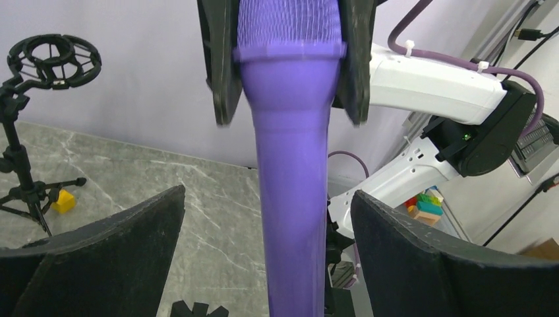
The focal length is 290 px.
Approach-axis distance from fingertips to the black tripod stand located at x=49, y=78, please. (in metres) 0.214 metres
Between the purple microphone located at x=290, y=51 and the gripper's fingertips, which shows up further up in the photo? the purple microphone located at x=290, y=51
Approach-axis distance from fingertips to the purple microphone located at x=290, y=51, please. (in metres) 0.013 metres
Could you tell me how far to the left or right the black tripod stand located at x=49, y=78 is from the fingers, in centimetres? left 27.9 centimetres
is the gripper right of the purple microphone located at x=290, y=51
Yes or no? no
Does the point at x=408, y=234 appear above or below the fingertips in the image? below
